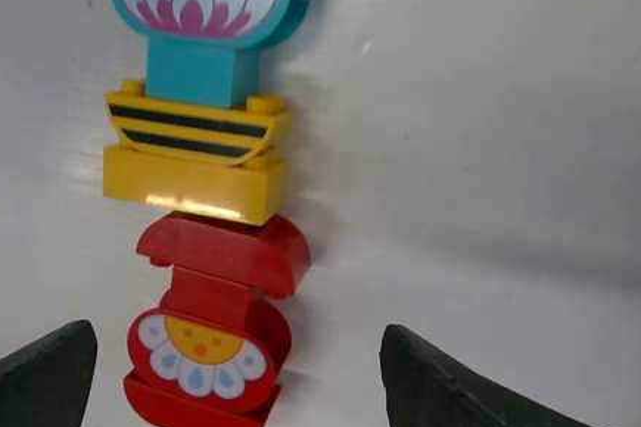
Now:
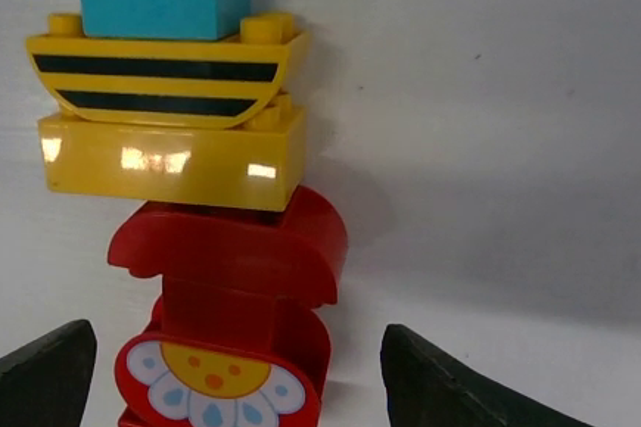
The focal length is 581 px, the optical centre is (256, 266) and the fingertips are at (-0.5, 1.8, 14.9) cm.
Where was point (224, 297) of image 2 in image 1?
[215, 285]
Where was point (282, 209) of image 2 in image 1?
[261, 224]
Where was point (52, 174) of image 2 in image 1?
[107, 185]
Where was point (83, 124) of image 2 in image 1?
[134, 153]
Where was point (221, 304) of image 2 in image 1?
[212, 289]
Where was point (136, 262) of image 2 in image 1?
[156, 254]
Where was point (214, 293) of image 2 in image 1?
[208, 281]
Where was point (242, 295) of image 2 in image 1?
[227, 284]
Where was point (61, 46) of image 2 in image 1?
[128, 100]
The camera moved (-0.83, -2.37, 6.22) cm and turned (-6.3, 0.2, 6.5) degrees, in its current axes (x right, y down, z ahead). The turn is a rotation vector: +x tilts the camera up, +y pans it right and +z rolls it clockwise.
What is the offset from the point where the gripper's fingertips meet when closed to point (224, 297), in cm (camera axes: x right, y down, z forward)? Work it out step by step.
In image 1: (215, 285)
Lens distortion: small
Without the rotation = (215, 285) rotated by (6.3, -0.2, -6.5) degrees = (212, 226)
Shift in y = 226 - 297 = -71 px
Pixels from centre = 226 - 266 = -40 px
Depth = (focal length * move down - pixels from centre * move ahead) / shift = (581 * (-2.37) - (-40) * 6.22) / (-71) = (-1376.97 - (-248.8)) / (-71) = -1128.17 / (-71) = 15.9 cm
Right of the camera = (x - centre x) * depth / focal length = (224 - 256) * 15.9 / 581 = -0.9 cm
Down from the camera = (y - centre y) * depth / focal length = (297 - 266) * 15.9 / 581 = 0.8 cm
Offset = (right, down, depth) - fingertips = (-0.9, 0.8, 15.9) - (-0.5, 1.8, 14.9) = (-0.4, -1.0, 1.0) cm
Between the fingers? maybe
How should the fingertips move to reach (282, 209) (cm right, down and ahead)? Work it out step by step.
In image 1: (261, 224)
Lens distortion: small
Without the rotation = (261, 224) rotated by (6.3, -0.2, -6.5) degrees = (251, 159)
Shift in y = 159 - 209 = -50 px
Pixels from centre = 159 - 266 = -107 px
Depth = (focal length * move down - pixels from centre * move ahead) / shift = (581 * (-2.37) - (-107) * 6.22) / (-50) = (-1376.97 - (-665.54)) / (-50) = -711.43 / (-50) = 14.2 cm
Right of the camera = (x - centre x) * depth / focal length = (282 - 256) * 14.2 / 581 = 0.6 cm
Down from the camera = (y - centre y) * depth / focal length = (209 - 266) * 14.2 / 581 = -1.4 cm
Offset = (right, down, depth) - fingertips = (0.6, -1.4, 14.2) - (-0.5, 1.8, 14.9) = (1.1, -3.2, -0.7) cm
Between the fingers? no
